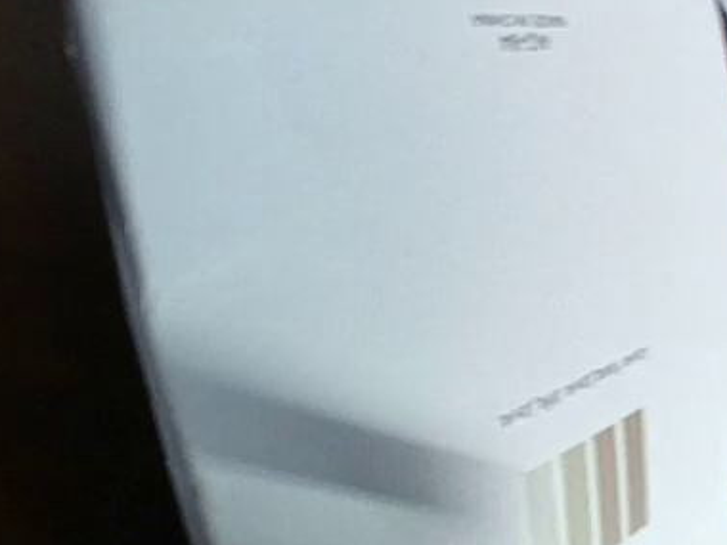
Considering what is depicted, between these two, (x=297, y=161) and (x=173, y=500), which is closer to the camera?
(x=297, y=161)

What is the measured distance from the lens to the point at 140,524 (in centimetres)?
13.5

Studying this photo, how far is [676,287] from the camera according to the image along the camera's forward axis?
13.5cm

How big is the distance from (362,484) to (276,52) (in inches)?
2.58

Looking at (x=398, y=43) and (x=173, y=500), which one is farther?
(x=173, y=500)

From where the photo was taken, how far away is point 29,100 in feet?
0.455

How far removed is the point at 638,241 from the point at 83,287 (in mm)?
124

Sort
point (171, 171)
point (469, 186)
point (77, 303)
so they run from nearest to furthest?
point (171, 171) → point (469, 186) → point (77, 303)

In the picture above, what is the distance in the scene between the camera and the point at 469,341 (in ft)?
0.345

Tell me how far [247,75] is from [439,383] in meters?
0.056

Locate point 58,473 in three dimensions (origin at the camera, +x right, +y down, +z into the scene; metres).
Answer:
(-0.066, 0.044, 0.125)

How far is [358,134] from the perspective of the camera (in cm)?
9.3

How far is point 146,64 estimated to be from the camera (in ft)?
0.257

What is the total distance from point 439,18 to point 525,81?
0.020m

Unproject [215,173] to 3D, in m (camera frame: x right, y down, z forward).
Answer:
(-0.020, -0.013, 0.083)

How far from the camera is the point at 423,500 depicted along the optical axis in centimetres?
10.2

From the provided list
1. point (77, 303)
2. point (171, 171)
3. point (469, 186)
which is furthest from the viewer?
point (77, 303)

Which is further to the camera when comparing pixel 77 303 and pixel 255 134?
pixel 77 303

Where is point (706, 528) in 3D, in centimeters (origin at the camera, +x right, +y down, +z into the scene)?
(9.4, 6.9, 14.9)

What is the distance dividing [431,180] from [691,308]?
0.080 meters

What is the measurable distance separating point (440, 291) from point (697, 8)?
0.106 metres

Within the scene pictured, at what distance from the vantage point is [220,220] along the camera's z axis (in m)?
0.084

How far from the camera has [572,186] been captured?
11.6 centimetres
